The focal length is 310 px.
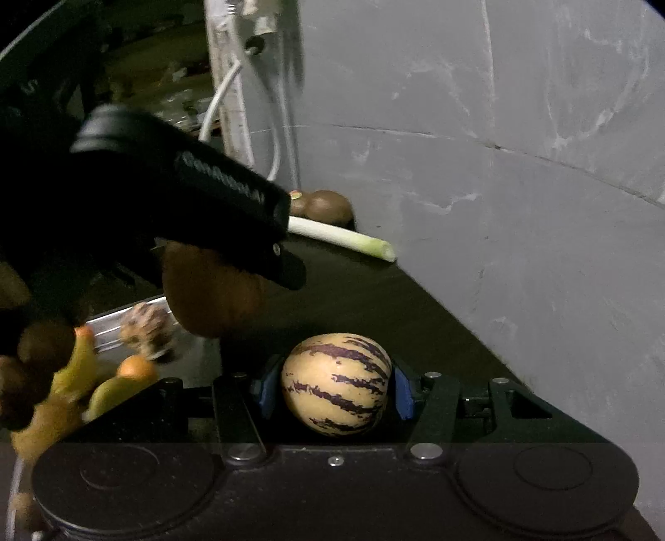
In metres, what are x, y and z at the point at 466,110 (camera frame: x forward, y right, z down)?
(0.167, 0.086, -0.116)

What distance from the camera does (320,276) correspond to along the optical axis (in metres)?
0.334

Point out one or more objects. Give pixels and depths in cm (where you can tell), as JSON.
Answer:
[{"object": "apple", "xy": [207, 295]}, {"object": "scaly brown fruit", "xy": [148, 328], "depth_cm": 23.5}]

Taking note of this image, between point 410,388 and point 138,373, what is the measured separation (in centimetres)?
20.3

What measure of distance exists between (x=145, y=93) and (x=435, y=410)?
6.765 ft

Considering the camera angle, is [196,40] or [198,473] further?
[196,40]

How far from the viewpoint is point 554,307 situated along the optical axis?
152mm

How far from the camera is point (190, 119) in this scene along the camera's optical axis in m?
1.513

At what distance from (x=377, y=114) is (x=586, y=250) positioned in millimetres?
225

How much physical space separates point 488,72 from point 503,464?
0.628 ft

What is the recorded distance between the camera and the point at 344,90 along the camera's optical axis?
304 mm

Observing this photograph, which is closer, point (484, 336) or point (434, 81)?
point (434, 81)

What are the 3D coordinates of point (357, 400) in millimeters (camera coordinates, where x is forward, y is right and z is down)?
(109, 8, 42)

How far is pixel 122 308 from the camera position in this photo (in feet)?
1.039

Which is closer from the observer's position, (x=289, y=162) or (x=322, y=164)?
(x=322, y=164)

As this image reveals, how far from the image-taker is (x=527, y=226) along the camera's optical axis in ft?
0.520

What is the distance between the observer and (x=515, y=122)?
0.453ft

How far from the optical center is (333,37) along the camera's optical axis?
273 millimetres
